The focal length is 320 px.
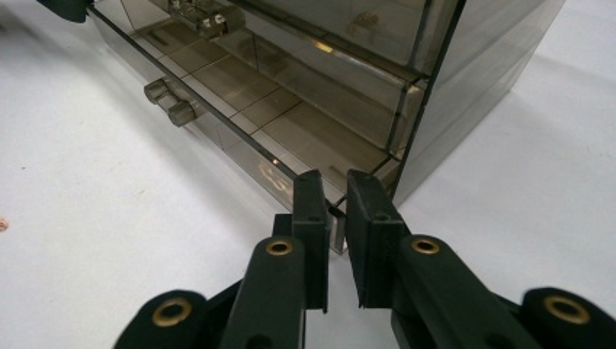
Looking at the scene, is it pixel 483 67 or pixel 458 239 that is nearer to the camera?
pixel 483 67

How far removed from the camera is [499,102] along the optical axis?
0.186 metres

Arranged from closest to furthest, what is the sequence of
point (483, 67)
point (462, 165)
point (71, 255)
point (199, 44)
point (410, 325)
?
point (410, 325) < point (483, 67) < point (71, 255) < point (462, 165) < point (199, 44)

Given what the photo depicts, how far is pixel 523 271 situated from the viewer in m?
0.125

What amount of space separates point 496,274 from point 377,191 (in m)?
0.077

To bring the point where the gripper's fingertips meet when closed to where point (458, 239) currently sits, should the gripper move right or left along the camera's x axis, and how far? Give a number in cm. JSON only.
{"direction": "right", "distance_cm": 5.5}

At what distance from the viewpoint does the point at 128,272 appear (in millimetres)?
127

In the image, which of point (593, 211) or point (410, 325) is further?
point (593, 211)

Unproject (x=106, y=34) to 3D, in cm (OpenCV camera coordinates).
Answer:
(-13.6, -9.5, 21.2)

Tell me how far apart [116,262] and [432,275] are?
0.126 metres

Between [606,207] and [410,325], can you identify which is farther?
[606,207]

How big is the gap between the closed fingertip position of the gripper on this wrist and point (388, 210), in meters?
0.039

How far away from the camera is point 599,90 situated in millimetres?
193

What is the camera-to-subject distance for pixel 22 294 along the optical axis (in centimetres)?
12.2

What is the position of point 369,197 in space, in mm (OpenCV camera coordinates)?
(16, 6, 82)

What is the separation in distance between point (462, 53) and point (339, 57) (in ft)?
0.122

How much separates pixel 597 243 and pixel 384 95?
0.381ft

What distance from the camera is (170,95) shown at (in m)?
0.168

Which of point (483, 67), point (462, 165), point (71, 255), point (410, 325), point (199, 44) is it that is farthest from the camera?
point (199, 44)

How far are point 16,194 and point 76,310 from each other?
75mm

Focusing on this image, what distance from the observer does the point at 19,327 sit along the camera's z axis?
0.115m

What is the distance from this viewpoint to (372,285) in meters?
0.075

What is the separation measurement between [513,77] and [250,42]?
0.473 feet

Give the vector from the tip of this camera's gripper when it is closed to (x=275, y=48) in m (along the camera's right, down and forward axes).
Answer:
(-0.021, -0.053, 0.004)

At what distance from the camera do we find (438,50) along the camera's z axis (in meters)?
0.077

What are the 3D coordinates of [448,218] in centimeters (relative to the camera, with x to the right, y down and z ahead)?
(6.2, 2.0, 14.0)

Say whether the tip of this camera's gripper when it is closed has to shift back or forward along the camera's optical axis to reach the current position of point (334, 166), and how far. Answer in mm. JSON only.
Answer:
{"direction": "forward", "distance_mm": 35}
